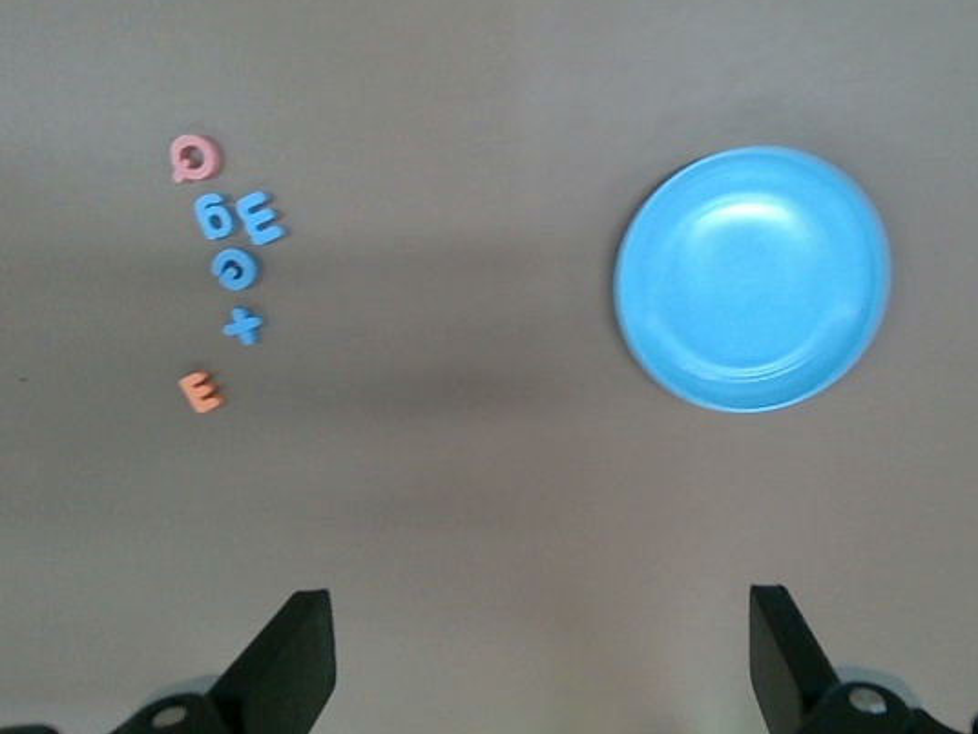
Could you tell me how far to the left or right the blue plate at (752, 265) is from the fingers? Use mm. 139 mm to the right
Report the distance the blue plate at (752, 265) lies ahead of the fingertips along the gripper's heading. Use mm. 381 mm
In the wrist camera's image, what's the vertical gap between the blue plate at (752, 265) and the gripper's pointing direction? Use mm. 74 mm up
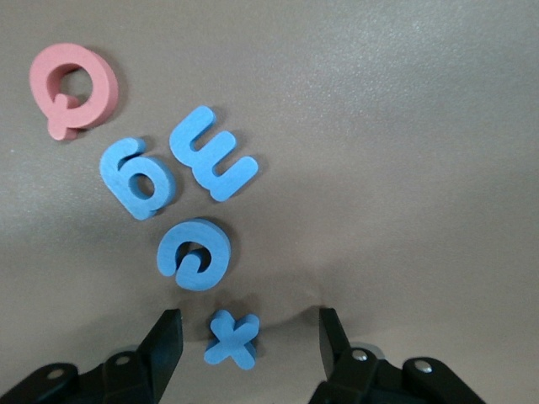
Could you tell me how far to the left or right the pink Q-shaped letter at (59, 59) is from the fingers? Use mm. 74 mm to the left
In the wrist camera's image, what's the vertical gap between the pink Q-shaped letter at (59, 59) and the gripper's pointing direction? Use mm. 121 mm up
